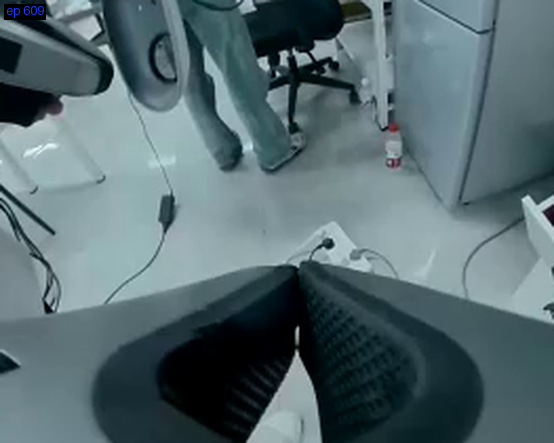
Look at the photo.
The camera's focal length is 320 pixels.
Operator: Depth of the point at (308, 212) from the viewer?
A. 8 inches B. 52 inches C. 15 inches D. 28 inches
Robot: B. 52 inches
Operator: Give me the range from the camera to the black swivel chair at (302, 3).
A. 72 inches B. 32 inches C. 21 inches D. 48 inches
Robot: D. 48 inches
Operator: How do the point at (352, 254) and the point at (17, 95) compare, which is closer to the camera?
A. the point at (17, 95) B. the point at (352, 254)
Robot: A. the point at (17, 95)
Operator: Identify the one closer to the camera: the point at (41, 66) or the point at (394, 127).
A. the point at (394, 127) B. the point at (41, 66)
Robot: B. the point at (41, 66)
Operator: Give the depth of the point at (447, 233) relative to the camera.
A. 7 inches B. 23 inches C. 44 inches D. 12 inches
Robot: C. 44 inches
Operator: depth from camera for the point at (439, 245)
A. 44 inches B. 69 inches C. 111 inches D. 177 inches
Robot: A. 44 inches
